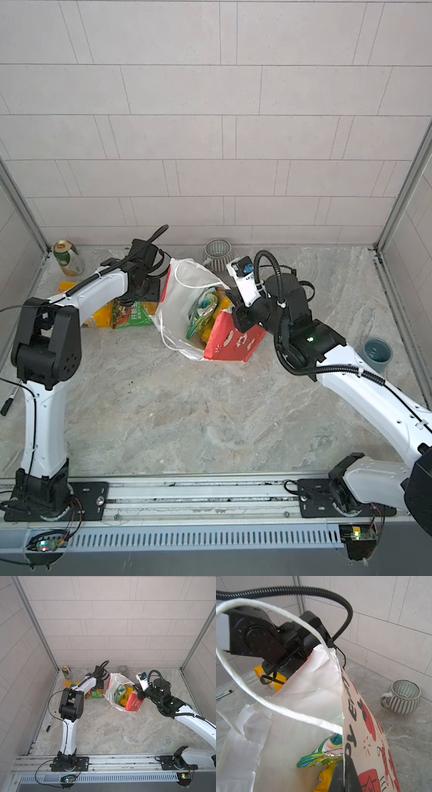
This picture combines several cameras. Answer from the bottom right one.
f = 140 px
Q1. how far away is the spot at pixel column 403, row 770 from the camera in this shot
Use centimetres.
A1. It's roughly 30.7 cm from the lens.

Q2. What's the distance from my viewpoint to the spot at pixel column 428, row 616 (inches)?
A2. That's 13.8 in.

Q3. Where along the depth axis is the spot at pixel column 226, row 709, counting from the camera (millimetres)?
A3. The camera is 523 mm from the spot at pixel column 226, row 709.

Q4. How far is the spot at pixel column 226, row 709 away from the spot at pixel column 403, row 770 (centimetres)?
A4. roughly 58.2 cm

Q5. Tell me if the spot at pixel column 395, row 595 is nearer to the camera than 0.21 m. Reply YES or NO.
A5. NO

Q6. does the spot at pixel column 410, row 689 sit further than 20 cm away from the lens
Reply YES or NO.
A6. YES

